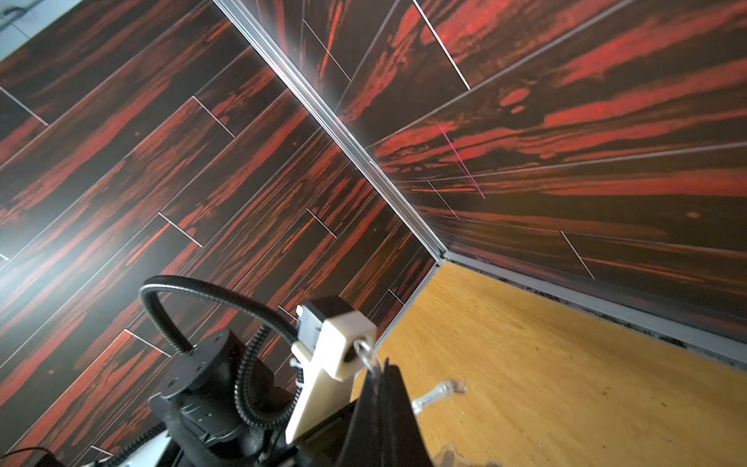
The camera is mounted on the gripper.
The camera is 44 cm above the work surface.
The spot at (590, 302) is 0 cm above the work surface.
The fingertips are 37 cm off the work surface.
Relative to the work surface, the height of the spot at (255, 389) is 36 cm.
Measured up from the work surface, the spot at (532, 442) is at 0 cm.
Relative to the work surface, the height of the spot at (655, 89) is 31 cm.
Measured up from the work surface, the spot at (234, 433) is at 35 cm.
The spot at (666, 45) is 34 cm above the work surface.
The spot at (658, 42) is 34 cm above the work surface.
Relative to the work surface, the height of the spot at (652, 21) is 36 cm.
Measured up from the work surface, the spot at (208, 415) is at 38 cm.
